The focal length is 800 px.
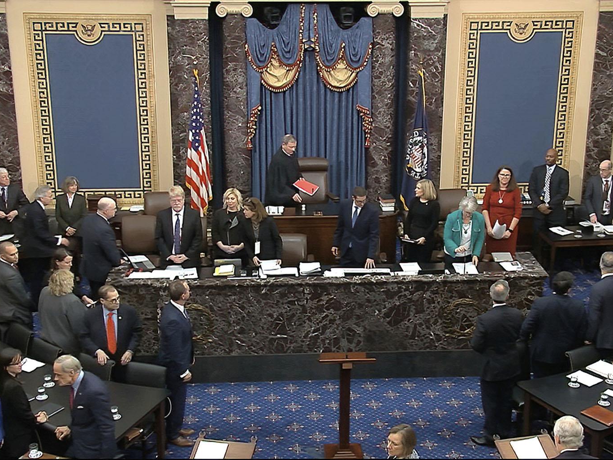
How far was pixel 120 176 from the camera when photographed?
1126 cm

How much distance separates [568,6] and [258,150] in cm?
471

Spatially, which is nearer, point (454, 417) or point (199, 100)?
point (454, 417)

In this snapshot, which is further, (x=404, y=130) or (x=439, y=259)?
(x=404, y=130)

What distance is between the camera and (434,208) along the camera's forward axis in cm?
923

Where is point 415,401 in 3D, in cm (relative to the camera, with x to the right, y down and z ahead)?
(105, 165, 769)

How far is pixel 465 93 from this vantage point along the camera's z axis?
11.3 meters

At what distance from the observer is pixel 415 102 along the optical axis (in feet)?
36.7

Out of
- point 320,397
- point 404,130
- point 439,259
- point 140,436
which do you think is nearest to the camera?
point 140,436

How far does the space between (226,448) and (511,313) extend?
2.58m

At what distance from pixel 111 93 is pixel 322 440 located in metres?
6.11

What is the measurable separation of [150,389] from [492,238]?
194 inches

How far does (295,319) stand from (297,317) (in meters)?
0.03

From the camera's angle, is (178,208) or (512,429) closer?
(512,429)

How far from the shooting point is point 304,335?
315 inches

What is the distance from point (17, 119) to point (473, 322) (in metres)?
6.74

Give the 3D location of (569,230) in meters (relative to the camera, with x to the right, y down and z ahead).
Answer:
(3.45, 0.01, 10.51)

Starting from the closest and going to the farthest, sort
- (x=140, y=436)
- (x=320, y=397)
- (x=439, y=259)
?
(x=140, y=436), (x=320, y=397), (x=439, y=259)

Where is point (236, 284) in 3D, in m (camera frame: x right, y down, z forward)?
(-0.68, 0.53, 7.79)

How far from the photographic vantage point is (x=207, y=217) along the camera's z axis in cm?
1086

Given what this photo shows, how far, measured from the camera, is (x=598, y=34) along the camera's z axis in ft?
36.3

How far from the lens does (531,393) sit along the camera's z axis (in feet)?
21.2

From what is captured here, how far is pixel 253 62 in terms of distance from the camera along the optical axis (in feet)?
35.9
